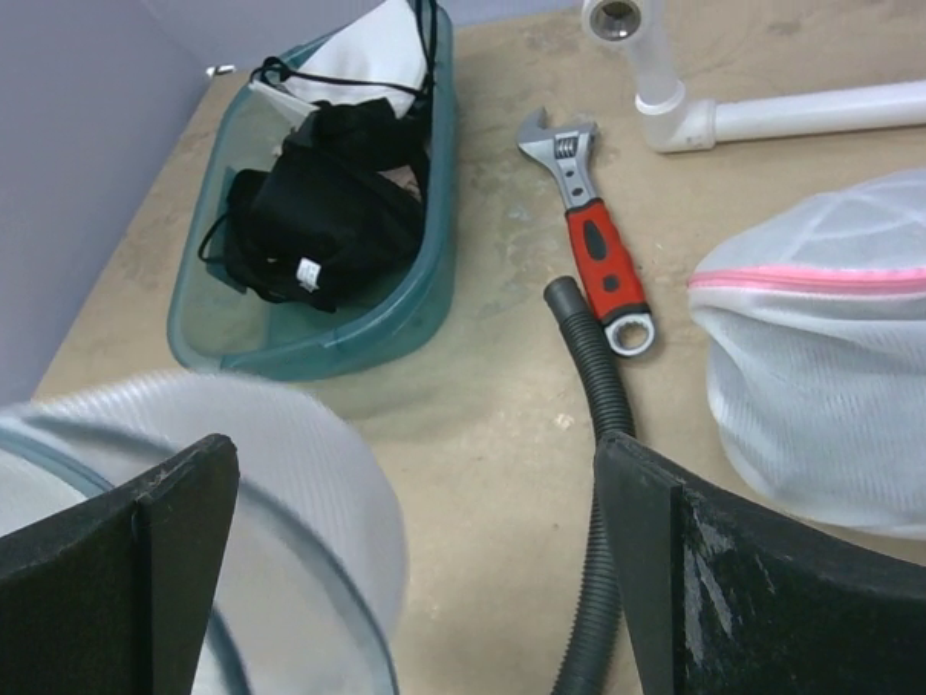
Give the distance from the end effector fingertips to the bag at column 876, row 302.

About 9.0 in from the bag at column 876, row 302.

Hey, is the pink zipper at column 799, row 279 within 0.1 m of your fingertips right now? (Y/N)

N

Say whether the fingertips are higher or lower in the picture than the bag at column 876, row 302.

In the picture, the fingertips appear lower than the bag at column 876, row 302.

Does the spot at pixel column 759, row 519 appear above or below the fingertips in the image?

The spot at pixel column 759, row 519 appears below the fingertips in the image.

